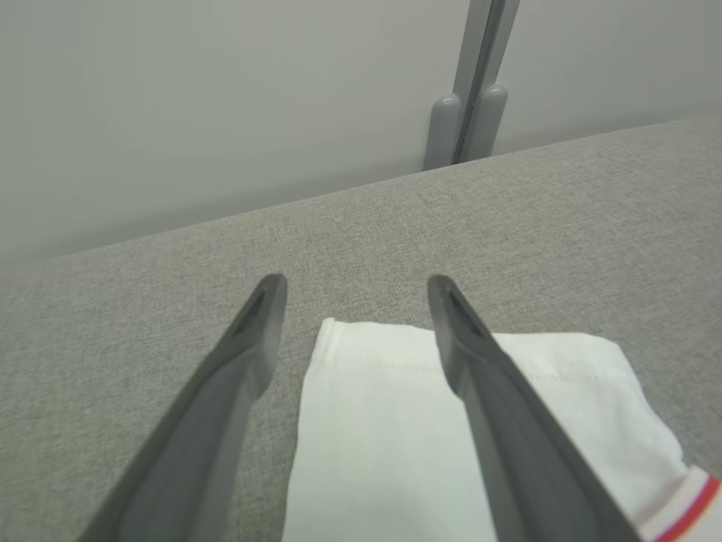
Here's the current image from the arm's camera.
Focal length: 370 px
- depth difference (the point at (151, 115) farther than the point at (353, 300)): 24.2cm
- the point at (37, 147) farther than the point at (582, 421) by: 28.5cm
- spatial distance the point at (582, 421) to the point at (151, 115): 49.2cm
